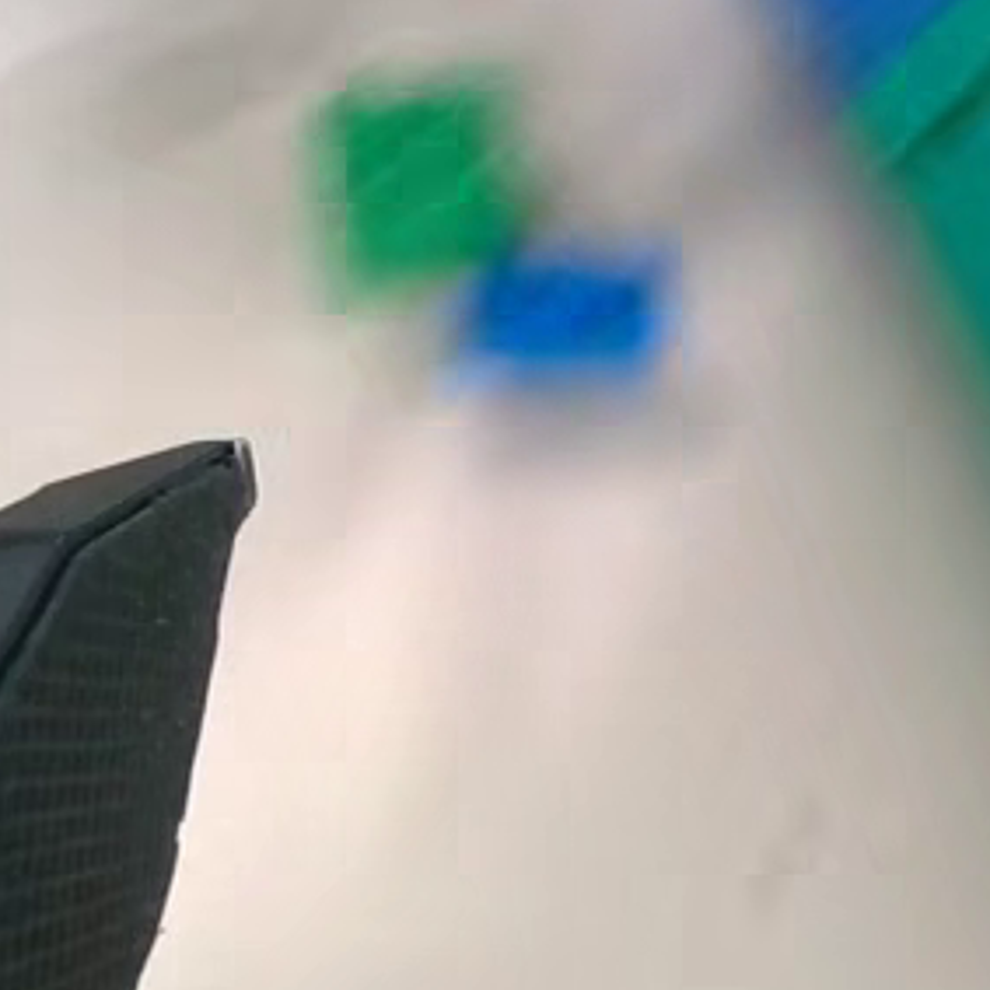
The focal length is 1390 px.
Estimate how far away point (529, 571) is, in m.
0.216
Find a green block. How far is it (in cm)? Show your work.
Pixel: (414, 159)
Edge pixels: (319, 191), (516, 163)
Apparent span = sqrt((516 - 319)**2 + (191 - 163)**2) = 199 px
Real span ~ 3.2 cm
Depth = focal length * real span / apparent span = 1390 * 3.2 / 199 = 22.4 cm
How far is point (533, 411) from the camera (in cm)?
22.7
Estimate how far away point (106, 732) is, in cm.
7.4
